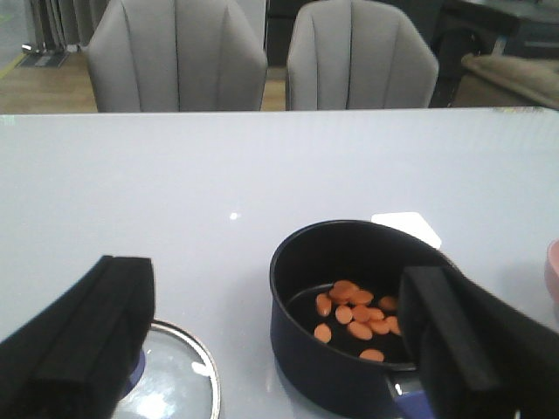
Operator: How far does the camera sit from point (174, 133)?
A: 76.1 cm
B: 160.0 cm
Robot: A
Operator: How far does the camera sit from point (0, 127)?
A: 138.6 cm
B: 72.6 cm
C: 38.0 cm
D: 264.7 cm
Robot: B
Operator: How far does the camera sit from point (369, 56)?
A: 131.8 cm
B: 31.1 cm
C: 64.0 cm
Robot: A
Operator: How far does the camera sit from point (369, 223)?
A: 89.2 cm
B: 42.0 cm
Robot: B
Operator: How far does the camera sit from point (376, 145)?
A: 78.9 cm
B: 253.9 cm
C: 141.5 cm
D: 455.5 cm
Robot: A
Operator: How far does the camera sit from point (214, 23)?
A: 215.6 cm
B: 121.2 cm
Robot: B
